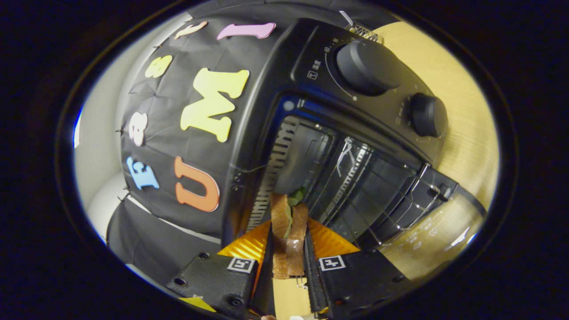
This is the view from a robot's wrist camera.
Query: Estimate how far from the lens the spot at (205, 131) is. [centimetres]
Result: 52.5 centimetres
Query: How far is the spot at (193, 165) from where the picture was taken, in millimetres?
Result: 577 millimetres
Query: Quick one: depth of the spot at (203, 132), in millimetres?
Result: 528 millimetres
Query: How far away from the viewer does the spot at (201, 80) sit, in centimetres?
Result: 45.7 centimetres
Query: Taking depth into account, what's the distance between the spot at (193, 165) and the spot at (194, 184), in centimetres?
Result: 11.7 centimetres
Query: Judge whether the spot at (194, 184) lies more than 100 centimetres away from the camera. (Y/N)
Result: N
